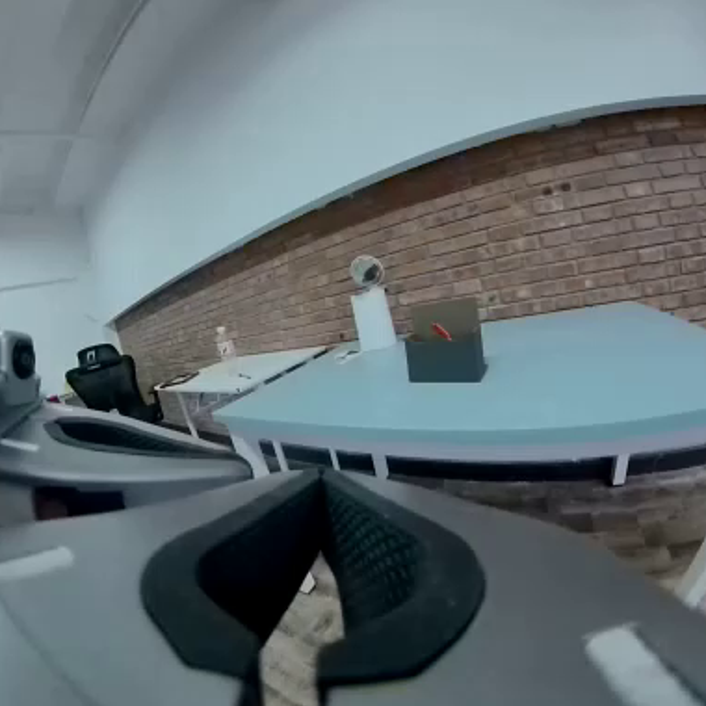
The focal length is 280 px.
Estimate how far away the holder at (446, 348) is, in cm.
57.1
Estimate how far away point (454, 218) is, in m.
0.964
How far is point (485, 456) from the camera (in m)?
0.352
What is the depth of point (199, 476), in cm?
10.2
